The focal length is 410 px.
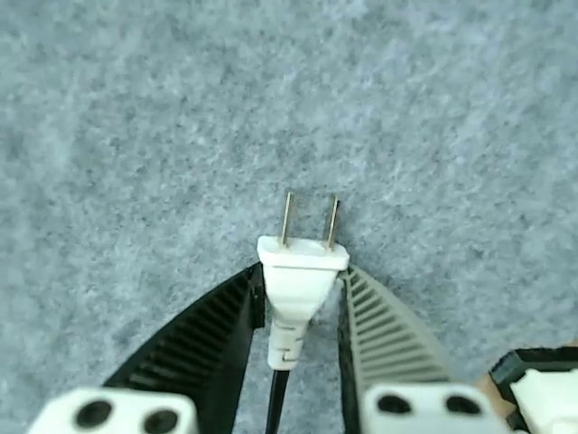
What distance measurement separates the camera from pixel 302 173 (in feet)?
0.34

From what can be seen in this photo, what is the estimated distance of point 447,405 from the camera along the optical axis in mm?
74

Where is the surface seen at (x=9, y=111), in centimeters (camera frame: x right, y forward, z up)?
(-6.6, 9.6, 2.5)

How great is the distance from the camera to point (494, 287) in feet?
0.39

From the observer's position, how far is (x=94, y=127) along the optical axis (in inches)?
3.85

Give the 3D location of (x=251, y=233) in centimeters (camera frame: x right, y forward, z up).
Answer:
(-1.0, 11.1, -0.4)

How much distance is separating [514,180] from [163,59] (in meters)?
0.09

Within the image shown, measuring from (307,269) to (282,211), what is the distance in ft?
0.06

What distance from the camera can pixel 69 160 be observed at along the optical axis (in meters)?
0.10

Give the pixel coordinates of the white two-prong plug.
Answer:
(298, 262)

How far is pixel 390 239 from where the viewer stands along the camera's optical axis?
0.368ft

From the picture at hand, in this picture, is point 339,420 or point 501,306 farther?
point 339,420

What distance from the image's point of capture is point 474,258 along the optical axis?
0.377 feet

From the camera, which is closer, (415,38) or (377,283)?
(415,38)

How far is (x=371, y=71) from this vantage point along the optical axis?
0.09 meters

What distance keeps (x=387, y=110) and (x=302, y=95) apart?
0.068 feet

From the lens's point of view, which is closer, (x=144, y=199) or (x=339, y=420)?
(x=144, y=199)

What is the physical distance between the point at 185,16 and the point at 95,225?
0.06 meters
